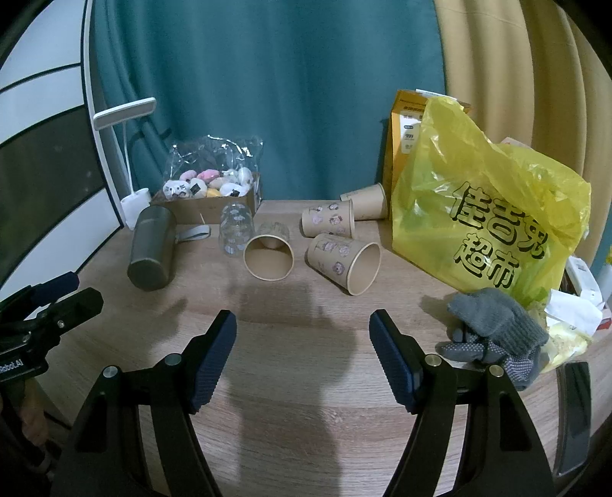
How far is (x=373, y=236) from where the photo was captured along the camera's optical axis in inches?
16.60

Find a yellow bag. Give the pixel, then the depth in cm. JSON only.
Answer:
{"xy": [485, 214], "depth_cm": 26.0}

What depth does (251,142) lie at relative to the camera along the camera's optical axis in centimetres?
49.9

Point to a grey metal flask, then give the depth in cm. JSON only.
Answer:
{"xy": [152, 247], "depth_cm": 31.5}

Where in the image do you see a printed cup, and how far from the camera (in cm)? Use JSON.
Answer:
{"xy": [345, 264], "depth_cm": 28.2}

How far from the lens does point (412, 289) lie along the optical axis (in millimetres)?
309

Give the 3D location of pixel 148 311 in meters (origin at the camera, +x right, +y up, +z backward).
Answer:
(-0.238, -0.095, -0.297)

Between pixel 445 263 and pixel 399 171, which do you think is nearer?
pixel 445 263

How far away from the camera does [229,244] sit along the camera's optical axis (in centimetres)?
39.6

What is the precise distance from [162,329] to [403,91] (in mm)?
511

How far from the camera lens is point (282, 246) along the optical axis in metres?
0.350

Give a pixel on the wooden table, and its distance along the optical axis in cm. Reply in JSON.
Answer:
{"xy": [306, 382], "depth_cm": 21.7}

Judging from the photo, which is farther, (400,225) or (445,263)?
(400,225)

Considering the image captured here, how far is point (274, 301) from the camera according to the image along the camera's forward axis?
313mm

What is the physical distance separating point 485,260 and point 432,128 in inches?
7.86

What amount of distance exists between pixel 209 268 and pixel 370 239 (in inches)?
11.16

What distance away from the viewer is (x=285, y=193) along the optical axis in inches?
22.71

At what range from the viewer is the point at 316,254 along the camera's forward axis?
0.322 meters

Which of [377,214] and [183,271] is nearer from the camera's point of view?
[183,271]

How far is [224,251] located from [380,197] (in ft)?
0.994

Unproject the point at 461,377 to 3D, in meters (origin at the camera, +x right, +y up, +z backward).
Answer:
(0.059, -0.048, -0.064)
